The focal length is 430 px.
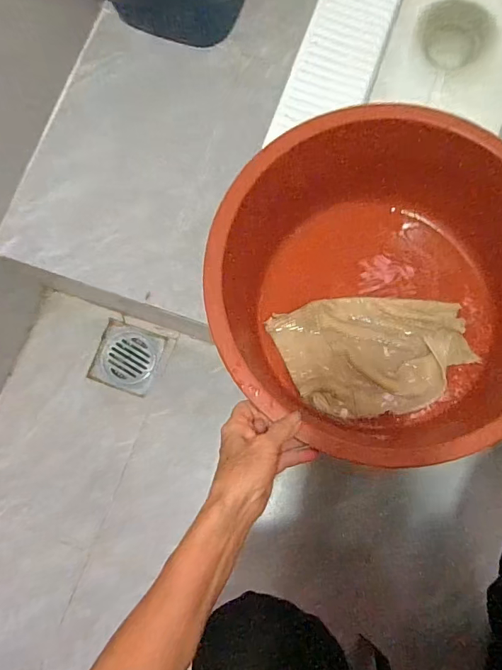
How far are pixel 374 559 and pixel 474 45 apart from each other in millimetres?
925

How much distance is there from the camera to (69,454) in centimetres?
69.7

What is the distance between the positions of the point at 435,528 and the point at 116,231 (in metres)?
0.638

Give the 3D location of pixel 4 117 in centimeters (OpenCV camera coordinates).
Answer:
(-35.0, -30.7, 71.0)

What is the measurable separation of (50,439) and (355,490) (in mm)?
489

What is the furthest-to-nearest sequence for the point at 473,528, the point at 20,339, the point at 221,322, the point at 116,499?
the point at 20,339
the point at 116,499
the point at 473,528
the point at 221,322

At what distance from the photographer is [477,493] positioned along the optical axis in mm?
599

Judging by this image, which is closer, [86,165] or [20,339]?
[86,165]

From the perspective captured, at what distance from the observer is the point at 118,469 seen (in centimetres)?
68.5

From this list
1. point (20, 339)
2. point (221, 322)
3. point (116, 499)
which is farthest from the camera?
point (20, 339)

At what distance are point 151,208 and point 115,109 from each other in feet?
0.541

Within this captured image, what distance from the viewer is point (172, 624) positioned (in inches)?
11.83

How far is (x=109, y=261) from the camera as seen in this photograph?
627mm

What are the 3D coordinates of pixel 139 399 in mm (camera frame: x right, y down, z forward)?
(-174, 110, 703)

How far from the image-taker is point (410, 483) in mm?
612

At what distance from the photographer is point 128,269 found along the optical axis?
62.1 cm

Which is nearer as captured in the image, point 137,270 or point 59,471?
point 137,270

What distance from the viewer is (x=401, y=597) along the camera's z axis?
55.4 centimetres

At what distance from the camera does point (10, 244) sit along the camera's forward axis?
2.087ft

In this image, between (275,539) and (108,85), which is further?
(108,85)

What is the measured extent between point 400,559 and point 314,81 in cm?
71.5

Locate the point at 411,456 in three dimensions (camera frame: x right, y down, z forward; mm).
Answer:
(163, 124, 401)

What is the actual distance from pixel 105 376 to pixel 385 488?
485 mm
